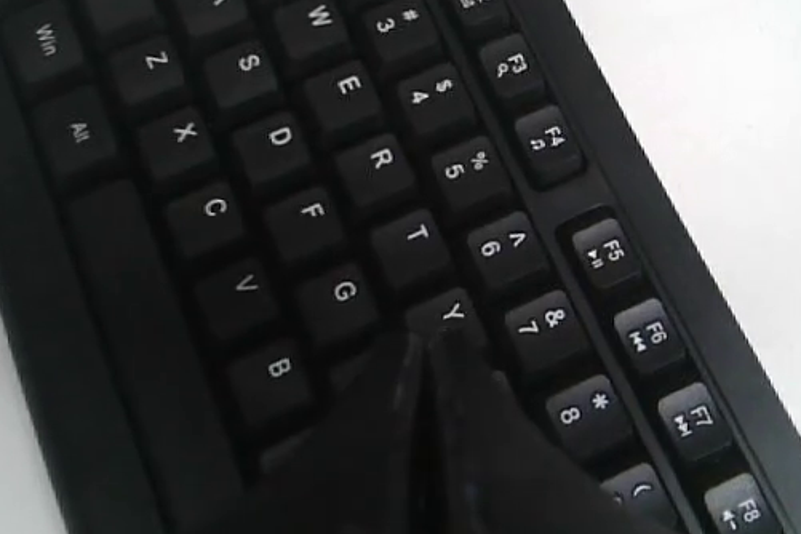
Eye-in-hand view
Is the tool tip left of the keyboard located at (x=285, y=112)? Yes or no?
No.

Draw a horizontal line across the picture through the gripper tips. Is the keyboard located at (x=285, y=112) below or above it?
Above.

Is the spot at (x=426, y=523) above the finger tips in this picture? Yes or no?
No.

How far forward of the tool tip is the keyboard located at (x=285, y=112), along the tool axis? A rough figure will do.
About 3 inches.

